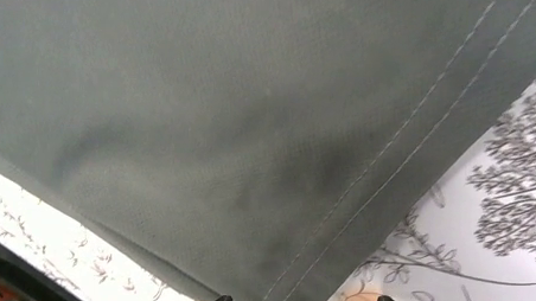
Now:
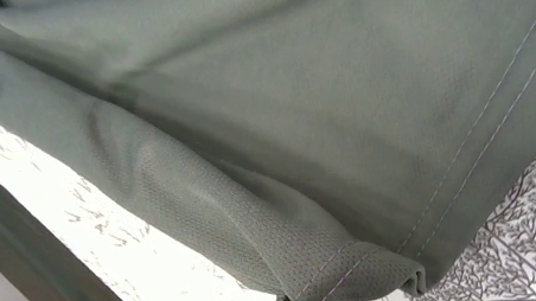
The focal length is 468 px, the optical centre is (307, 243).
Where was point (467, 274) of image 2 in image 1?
out of view
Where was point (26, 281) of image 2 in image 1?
out of view
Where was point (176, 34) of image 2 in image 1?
out of view
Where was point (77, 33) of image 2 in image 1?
out of view
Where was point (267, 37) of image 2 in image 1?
out of view
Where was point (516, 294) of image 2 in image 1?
out of view
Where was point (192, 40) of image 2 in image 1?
out of view
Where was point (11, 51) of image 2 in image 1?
out of view
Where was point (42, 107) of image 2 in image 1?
out of view
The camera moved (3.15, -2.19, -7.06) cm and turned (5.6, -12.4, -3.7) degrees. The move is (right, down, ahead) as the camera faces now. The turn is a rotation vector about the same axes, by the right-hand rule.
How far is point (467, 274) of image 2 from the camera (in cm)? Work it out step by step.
Same point in image 1: out of view, so can't triangulate
Estimated depth ≈ 16.4 cm
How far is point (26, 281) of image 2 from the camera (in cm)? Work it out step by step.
Same point in image 1: out of view, so can't triangulate
Estimated depth ≈ 38.8 cm
